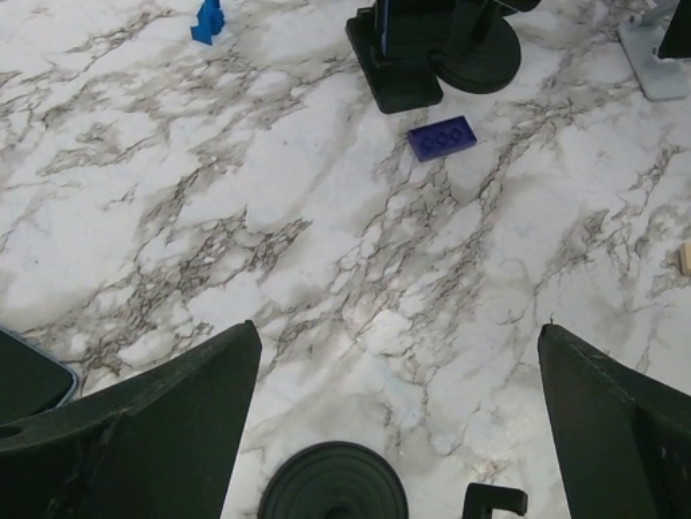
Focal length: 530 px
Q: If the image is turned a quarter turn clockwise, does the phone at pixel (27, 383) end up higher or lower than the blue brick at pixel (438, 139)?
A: higher
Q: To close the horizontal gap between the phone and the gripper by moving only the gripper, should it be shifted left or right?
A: left
